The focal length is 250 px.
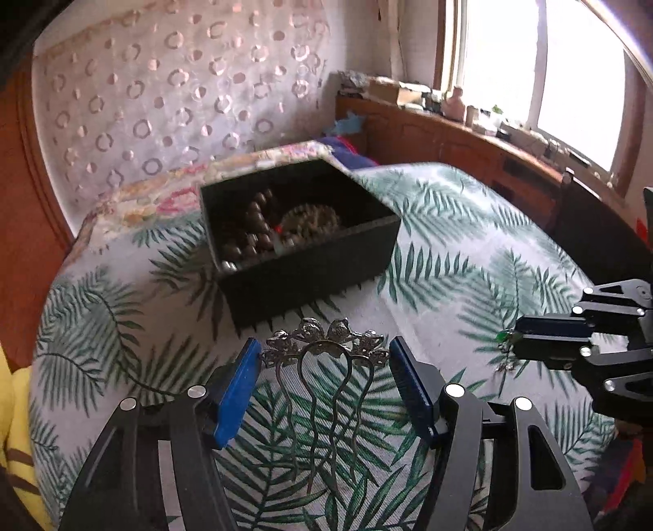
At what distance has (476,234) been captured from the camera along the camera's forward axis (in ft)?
0.831

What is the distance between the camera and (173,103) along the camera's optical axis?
3.970 ft

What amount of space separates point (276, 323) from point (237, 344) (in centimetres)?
3.1

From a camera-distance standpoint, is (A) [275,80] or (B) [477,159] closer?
(B) [477,159]

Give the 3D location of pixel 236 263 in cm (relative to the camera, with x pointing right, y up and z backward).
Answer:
(-6.9, 1.1, -18.4)

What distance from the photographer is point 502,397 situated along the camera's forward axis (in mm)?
130

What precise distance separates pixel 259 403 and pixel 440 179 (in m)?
0.386

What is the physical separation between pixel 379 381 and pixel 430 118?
61.04 inches

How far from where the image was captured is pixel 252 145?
69.79 inches

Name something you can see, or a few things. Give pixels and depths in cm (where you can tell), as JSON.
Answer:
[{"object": "wooden sideboard", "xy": [469, 143], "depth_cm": 103.5}, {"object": "black jewelry box", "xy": [302, 241]}, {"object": "palm-leaf tablecloth", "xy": [449, 253], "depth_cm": 22.8}, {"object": "silver hair comb", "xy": [327, 347], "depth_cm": 11.3}, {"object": "floral cloth", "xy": [163, 196], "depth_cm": 90.4}]

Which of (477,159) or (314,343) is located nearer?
(314,343)

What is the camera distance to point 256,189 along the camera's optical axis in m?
0.224

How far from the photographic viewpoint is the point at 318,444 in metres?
0.117

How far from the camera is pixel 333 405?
0.132m

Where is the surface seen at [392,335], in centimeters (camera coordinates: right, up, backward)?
(4.6, -4.0, -16.8)

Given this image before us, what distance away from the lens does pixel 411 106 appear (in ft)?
4.359

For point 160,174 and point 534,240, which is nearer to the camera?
point 534,240

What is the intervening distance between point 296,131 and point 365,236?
2.092 meters
